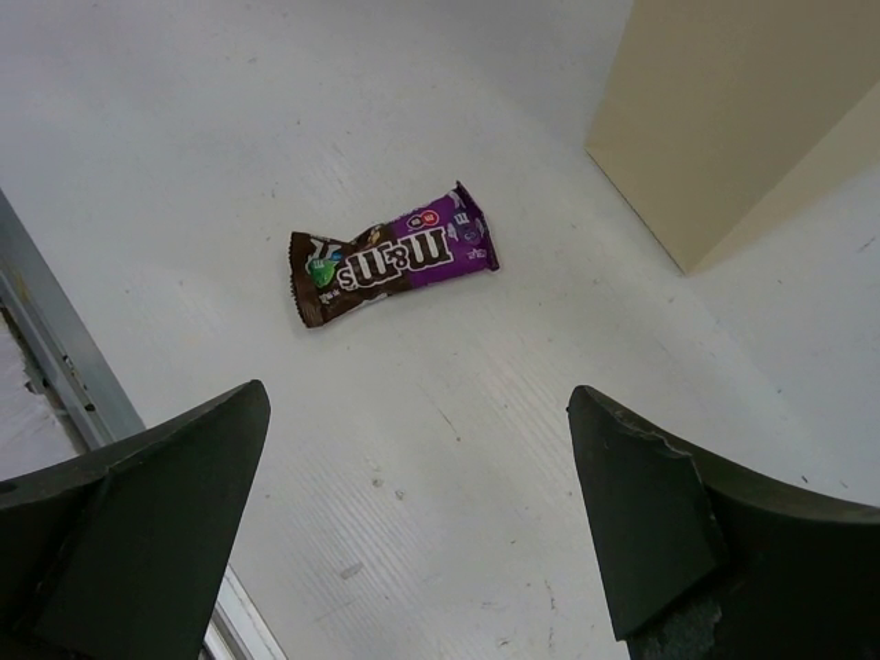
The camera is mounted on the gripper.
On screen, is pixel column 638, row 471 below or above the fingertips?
below

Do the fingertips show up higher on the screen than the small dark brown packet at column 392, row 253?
no

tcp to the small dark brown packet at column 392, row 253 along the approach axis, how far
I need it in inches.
6.5 in

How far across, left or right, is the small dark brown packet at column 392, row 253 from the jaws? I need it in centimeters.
left by 2.4 cm

